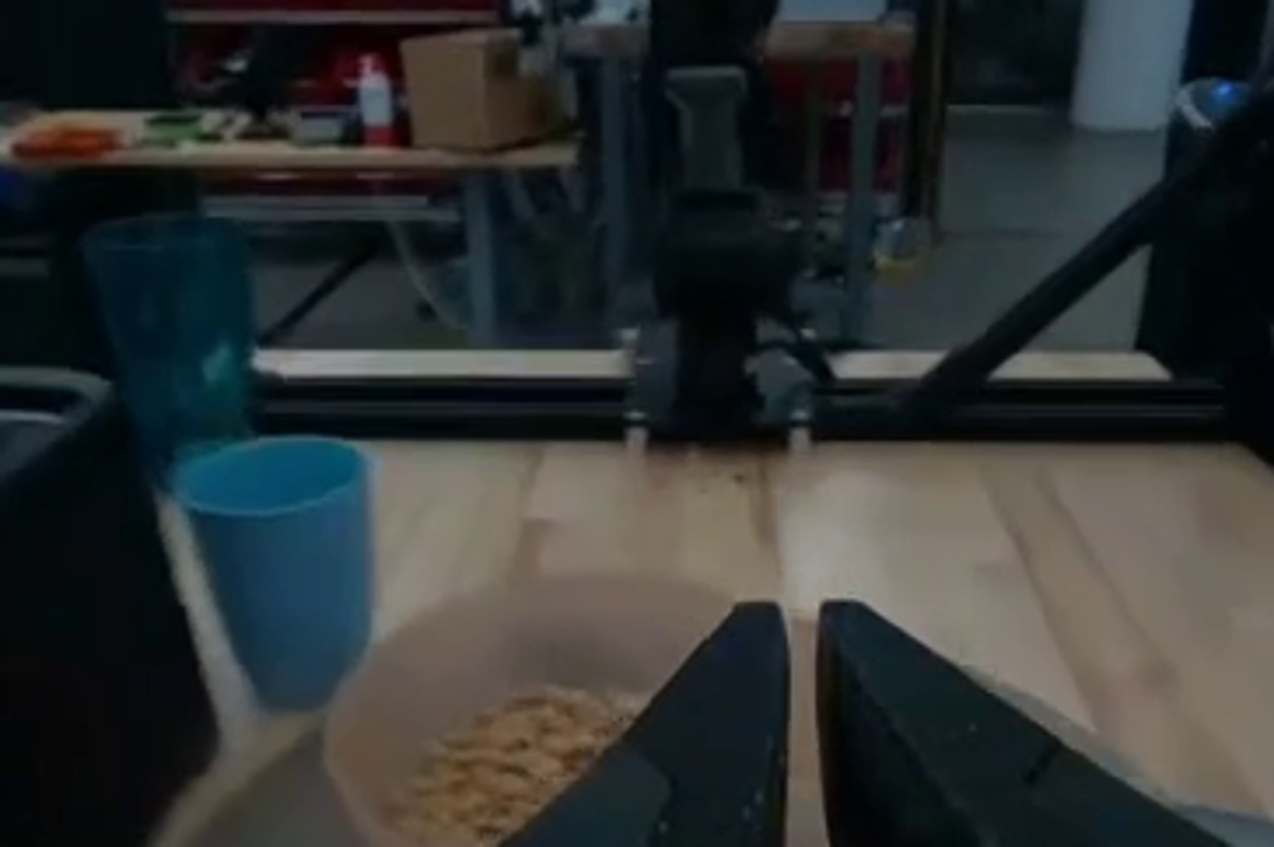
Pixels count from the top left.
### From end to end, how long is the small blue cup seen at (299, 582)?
Approx. 4.7 inches.

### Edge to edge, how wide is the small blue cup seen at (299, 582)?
Approx. 2.6 inches.

